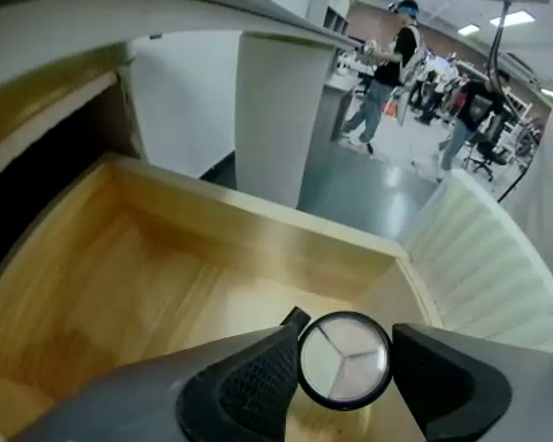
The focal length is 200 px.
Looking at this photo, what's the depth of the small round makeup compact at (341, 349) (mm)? 84 mm
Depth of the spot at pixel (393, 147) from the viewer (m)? 2.157 m
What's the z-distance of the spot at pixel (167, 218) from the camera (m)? 0.199 m
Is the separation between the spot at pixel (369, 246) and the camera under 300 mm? yes
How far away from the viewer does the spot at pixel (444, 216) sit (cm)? 9.5 cm
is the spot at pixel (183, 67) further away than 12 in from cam yes
